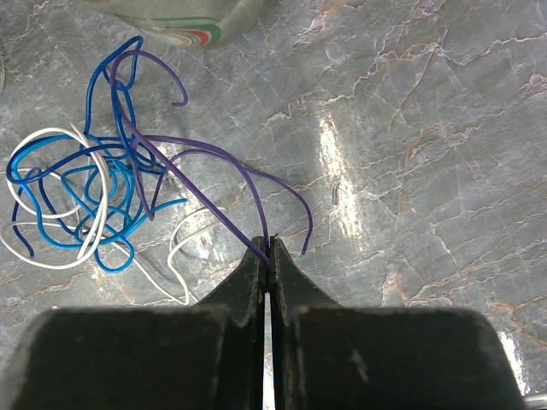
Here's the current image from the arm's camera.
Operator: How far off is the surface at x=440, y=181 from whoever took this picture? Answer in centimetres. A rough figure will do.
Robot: Approx. 19cm
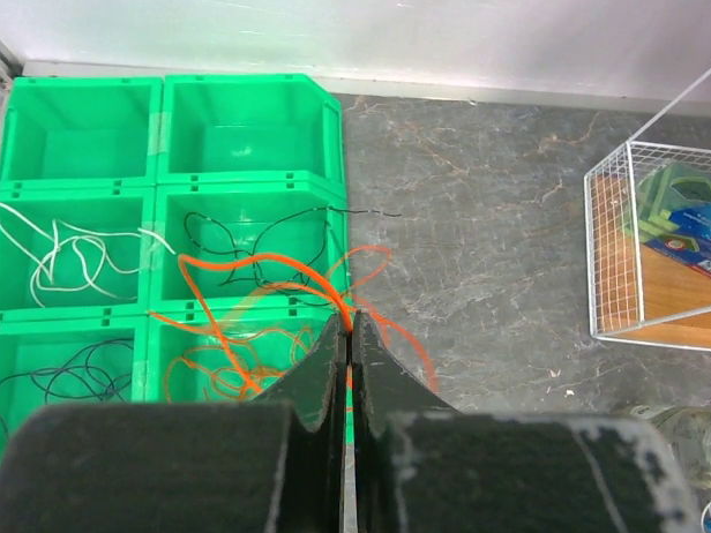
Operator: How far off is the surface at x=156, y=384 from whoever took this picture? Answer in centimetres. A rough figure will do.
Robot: Approx. 37cm
